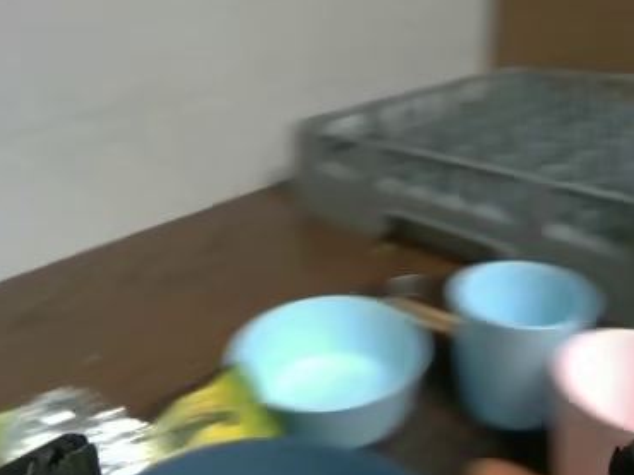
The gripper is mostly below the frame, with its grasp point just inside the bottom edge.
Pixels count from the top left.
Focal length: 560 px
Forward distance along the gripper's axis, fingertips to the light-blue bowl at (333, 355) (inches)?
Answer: around 10.2 in
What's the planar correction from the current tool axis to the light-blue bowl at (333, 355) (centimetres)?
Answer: 1.5 cm to the left, 15.5 cm down
